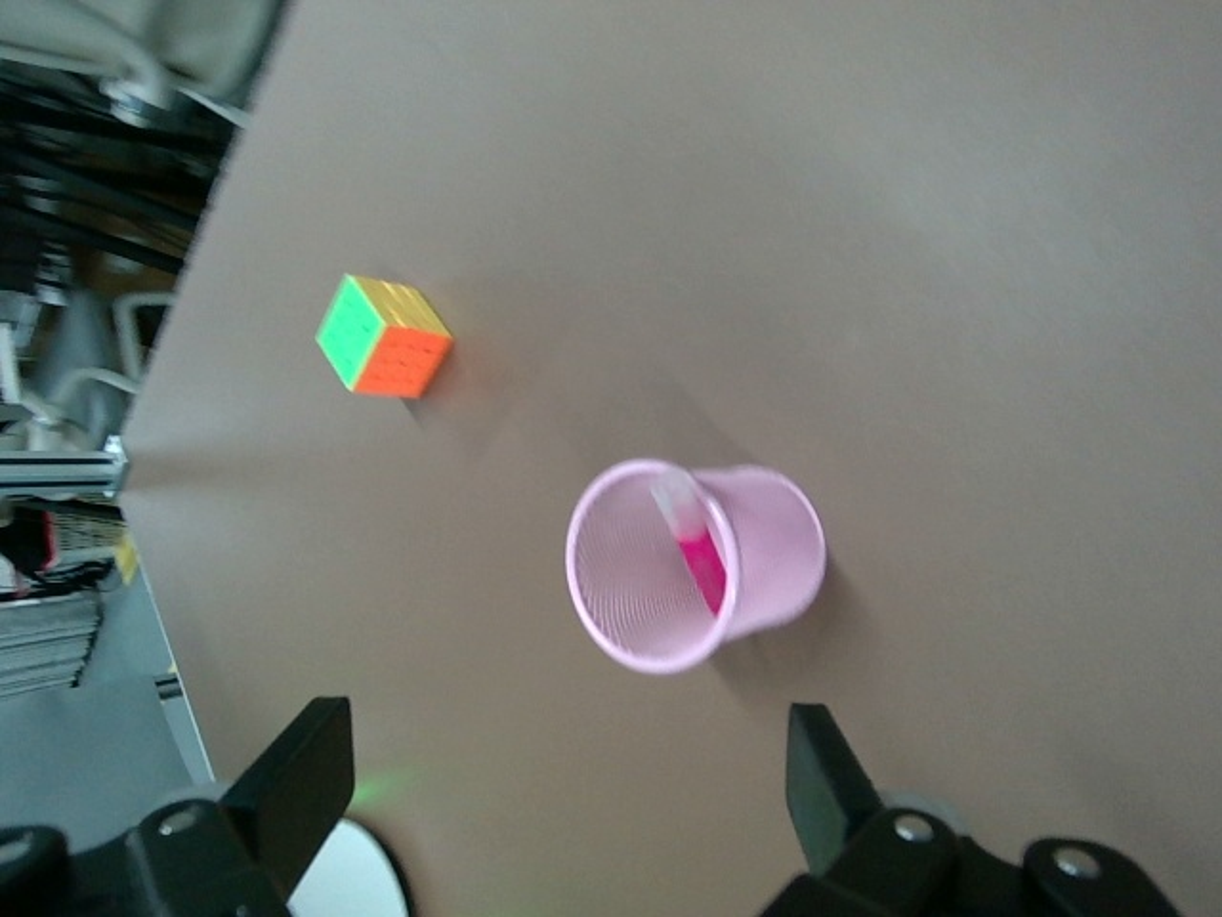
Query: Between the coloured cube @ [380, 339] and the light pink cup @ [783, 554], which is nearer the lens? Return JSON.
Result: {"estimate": "light pink cup"}
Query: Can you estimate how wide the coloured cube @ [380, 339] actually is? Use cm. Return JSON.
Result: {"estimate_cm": 8.6}
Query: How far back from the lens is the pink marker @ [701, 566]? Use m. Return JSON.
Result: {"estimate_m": 0.342}
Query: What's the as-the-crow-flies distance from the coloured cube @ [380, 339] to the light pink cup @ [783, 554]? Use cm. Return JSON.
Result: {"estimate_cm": 31.3}
